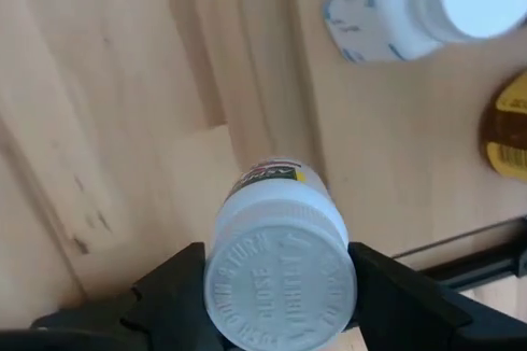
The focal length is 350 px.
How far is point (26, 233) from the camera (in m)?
0.243
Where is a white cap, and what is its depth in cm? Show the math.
Location: (458, 20)
Opposite edges: (421, 21), (522, 21)
Size in the image = 522 - 421 = 101 px
Physical size ≈ 3.2 cm
Distance from the camera = focal length * physical size / size in the image = 350 * 3.2 / 101 = 11.1 cm
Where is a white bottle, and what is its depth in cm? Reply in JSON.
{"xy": [384, 30], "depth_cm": 13.8}
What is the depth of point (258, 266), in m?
0.091
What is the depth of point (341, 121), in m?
0.207
